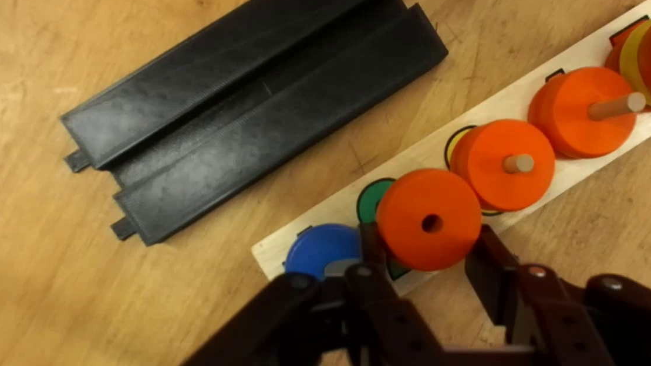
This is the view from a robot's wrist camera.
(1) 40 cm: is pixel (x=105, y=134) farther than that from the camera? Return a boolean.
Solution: False
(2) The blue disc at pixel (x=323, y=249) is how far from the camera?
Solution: 16.9 cm.
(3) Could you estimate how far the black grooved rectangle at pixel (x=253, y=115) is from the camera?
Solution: 18.0 cm.
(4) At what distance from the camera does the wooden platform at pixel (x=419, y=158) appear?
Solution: 18.8 cm.
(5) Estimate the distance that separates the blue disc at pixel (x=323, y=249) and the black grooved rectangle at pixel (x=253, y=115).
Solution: 6.2 cm.
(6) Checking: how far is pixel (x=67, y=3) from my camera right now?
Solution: 19.4 cm.
